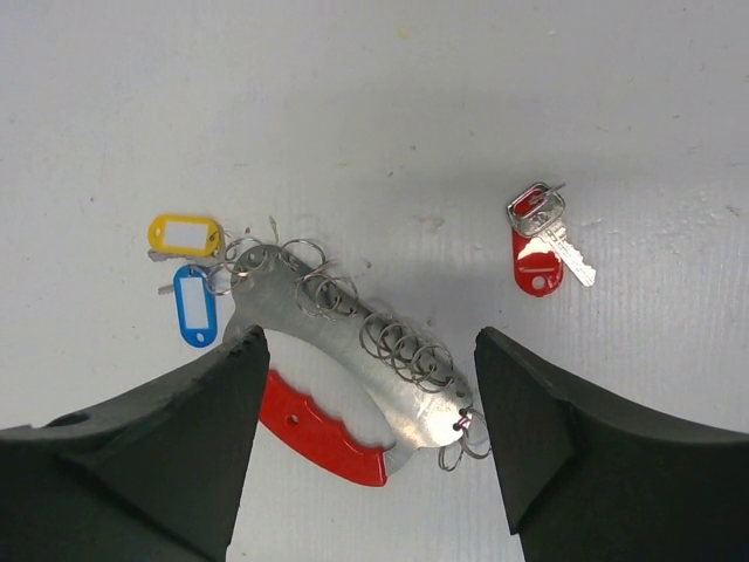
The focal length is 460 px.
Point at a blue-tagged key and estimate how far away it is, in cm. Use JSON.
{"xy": [196, 303], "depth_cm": 26.3}
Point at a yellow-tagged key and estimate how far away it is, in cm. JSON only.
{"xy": [172, 233], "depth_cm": 26.4}
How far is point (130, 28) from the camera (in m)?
0.27
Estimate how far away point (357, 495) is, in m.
0.25
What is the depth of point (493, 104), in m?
0.22
